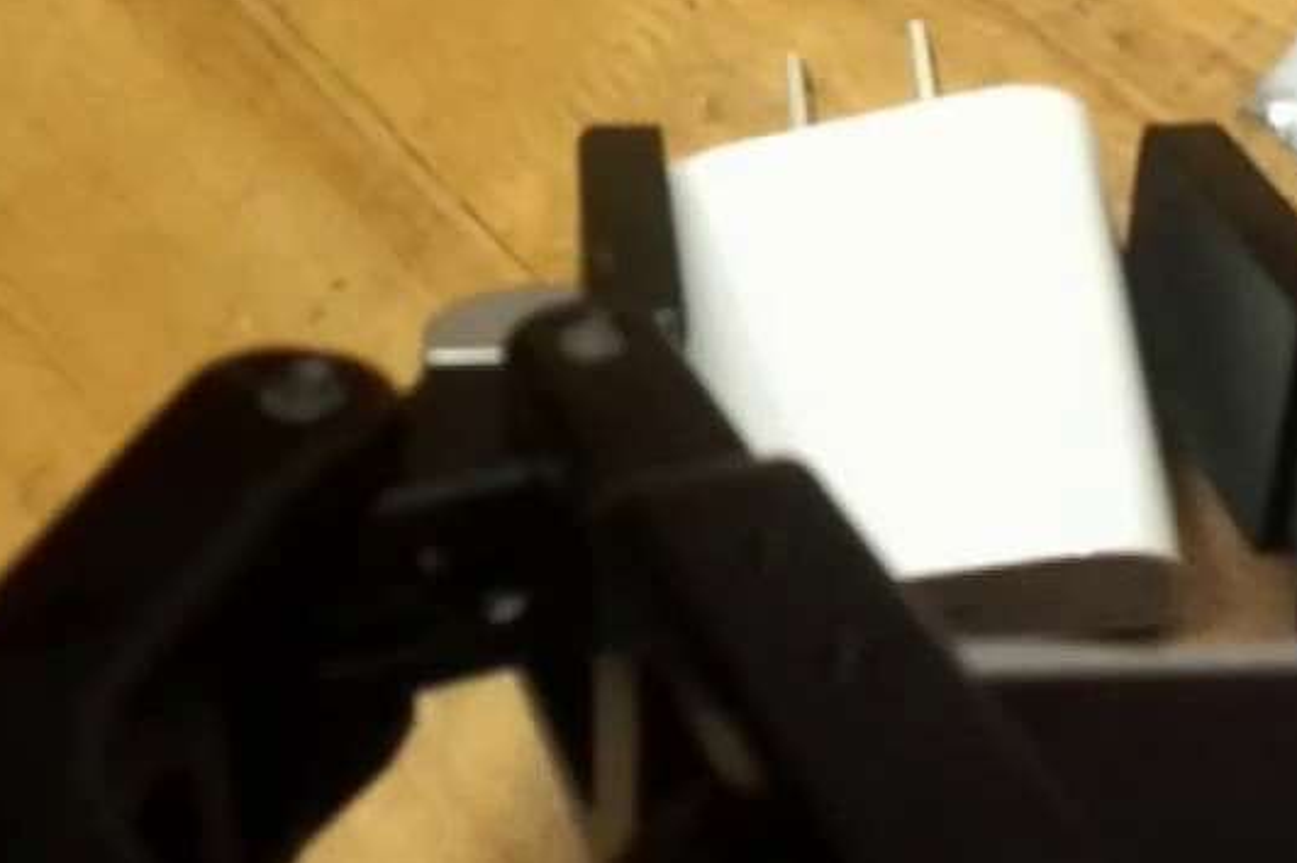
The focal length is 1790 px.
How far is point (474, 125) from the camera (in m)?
0.233
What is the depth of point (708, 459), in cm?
10.4
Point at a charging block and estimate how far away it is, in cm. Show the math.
Location: (922, 330)
Edges: (863, 116), (960, 576)
Size in the image = √((960 − 863)² + (576 − 116)²) = 470 px
Actual size ≈ 4.3 cm
Depth = focal length × actual size ÷ size in the image = 1790 × 4.3 ÷ 470 = 16.4 cm
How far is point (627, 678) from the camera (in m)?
0.100
